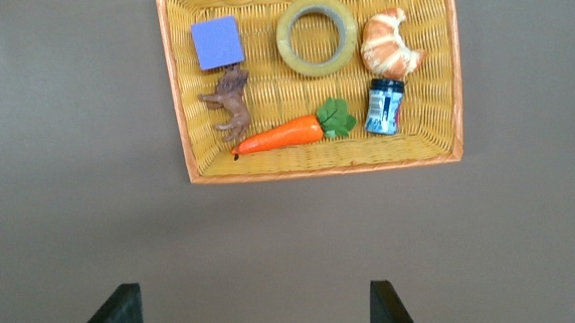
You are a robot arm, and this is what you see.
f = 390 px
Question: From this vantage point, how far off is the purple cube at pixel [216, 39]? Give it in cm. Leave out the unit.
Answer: 52.2

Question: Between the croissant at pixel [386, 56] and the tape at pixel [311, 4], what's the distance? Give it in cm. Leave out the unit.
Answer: 12.7

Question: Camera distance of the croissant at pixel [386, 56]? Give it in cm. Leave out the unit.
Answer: 54.1

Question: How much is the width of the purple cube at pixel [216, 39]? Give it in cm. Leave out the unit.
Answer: 6.1

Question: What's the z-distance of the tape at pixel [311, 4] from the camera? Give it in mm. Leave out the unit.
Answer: 529

